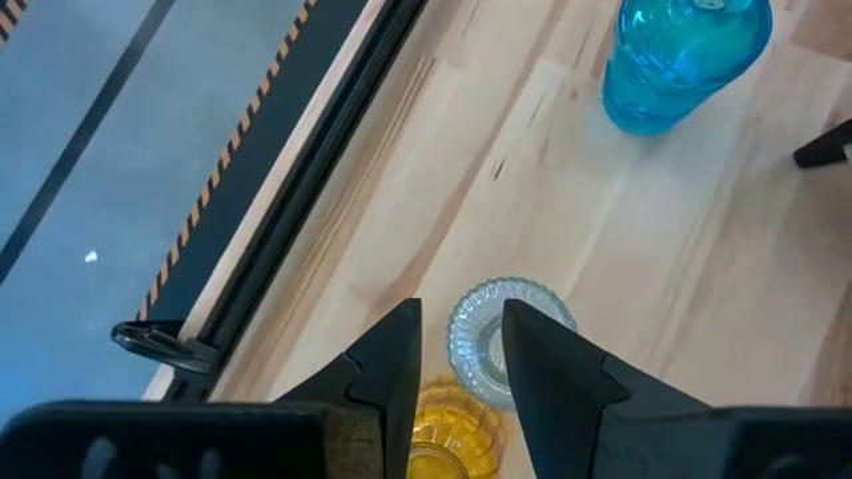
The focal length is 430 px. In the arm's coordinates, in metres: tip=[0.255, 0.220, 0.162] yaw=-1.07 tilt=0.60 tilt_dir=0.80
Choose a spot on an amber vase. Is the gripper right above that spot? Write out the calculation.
Amber vase: pixel (443, 423)
Going straight down, the gripper lands at: (500, 332)
Gap right in the image: about -0.021 m
Gap up in the image: about -0.041 m
Image right, in the arm's axes = (cos(yaw), sin(yaw)) = (cos(-1.07), sin(-1.07)) = (0.480, -0.877)
Image up, in the arm's axes = (-sin(yaw), cos(yaw)) = (0.877, 0.480)
Move = gap right * image right + gap up * image up = -0.021 * (0.480, -0.877) + (-0.041) * (0.877, 0.480) = (-0.046, -0.001) m
Goal = tip + move = (0.255, 0.220) + (-0.046, -0.001) = (0.209, 0.219) m
Distance to move = sqrt((-0.046)^2 + (-0.001)^2) = 0.046 m
Lined up (within 0.02 m)? 0.046 >= 0.02, so no
